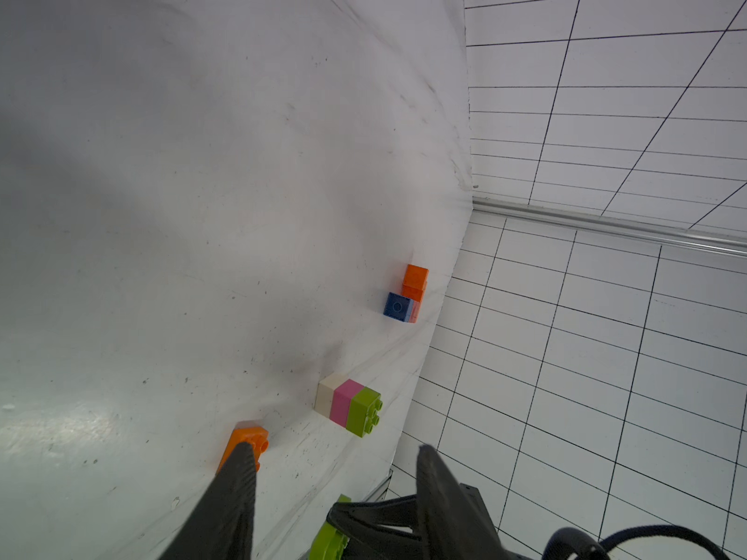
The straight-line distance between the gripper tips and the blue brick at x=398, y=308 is 36.5 cm.
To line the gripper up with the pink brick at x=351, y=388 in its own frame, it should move 1.2 cm right and 15.8 cm down.
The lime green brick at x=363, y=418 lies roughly 22.4 cm from the fingertips.
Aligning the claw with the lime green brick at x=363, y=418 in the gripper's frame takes 2.3 cm right and 16.1 cm down.
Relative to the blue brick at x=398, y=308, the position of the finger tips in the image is lower.
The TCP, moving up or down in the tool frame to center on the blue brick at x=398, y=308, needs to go 14.8 cm down.
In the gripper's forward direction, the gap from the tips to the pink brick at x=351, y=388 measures 18.8 cm.
